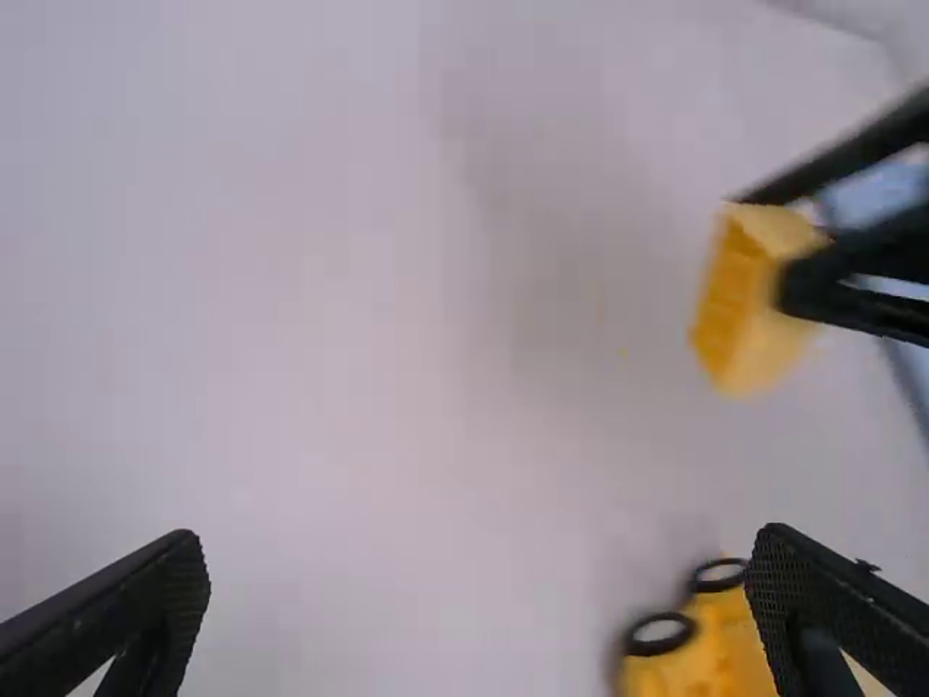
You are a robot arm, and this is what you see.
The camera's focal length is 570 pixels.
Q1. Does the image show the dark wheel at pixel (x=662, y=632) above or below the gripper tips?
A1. below

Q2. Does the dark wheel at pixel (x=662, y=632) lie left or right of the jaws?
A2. right

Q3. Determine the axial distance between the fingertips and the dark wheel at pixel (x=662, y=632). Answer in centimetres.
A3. about 7.7 cm

